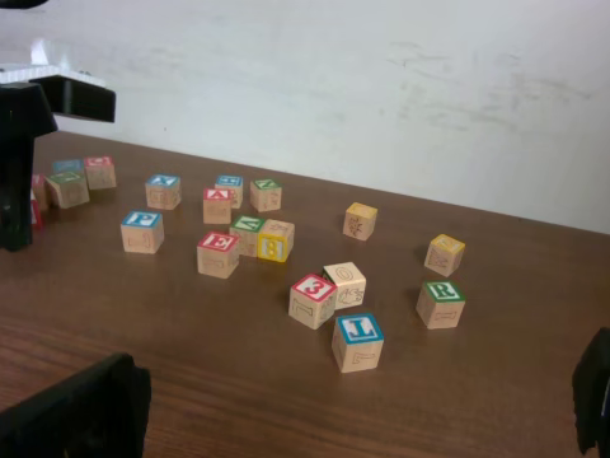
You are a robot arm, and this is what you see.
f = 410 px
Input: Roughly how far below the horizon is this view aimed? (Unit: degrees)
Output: 30
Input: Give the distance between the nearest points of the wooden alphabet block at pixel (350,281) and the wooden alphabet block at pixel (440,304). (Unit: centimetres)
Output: 5.0
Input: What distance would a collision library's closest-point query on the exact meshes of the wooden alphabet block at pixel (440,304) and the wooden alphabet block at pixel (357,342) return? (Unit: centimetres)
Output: 6.7
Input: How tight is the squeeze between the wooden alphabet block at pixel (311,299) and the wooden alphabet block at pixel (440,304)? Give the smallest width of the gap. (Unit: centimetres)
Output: 8.2
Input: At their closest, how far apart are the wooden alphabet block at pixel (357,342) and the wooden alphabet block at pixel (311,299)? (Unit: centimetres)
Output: 2.3
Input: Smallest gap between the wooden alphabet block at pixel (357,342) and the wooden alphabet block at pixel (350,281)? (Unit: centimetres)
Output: 3.9
